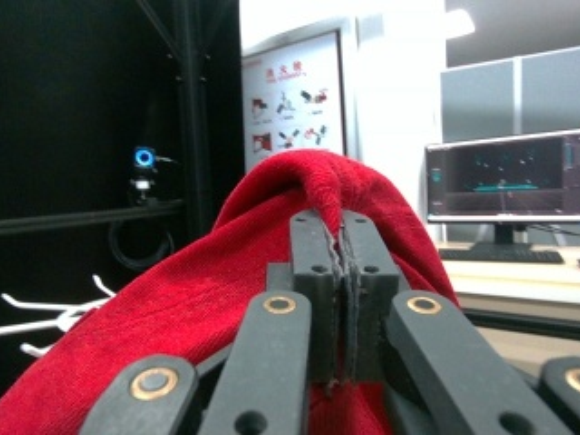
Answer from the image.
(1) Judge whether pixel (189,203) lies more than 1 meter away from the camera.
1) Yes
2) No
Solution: 1
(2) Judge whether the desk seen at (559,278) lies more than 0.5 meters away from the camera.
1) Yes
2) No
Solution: 1
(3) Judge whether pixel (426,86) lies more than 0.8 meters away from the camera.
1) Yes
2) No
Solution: 1
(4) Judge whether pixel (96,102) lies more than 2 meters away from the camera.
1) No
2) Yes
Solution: 1
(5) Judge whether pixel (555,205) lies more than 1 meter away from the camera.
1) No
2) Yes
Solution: 2
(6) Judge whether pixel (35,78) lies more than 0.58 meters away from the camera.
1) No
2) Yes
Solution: 2
